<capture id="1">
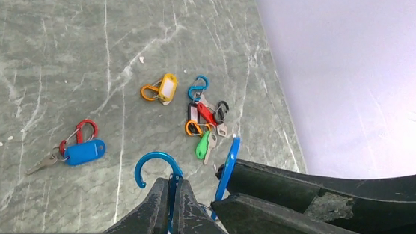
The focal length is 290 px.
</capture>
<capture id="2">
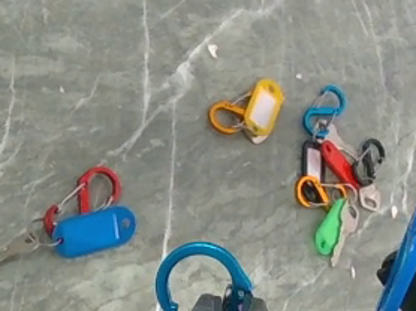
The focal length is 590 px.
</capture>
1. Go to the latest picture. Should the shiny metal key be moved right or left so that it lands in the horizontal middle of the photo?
left
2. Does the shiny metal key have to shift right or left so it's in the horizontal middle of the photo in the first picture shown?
right
